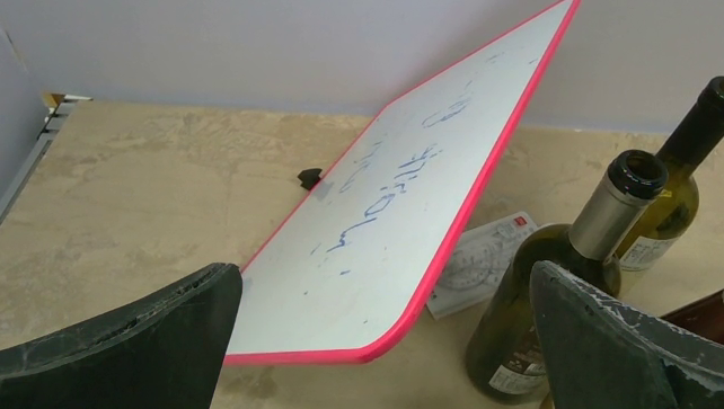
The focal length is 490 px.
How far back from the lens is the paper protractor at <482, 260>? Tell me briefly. About 53.3 centimeters from the camera.
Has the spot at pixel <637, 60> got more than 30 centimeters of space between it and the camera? yep
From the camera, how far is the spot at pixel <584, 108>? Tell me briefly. 65.9 centimeters, roughly.
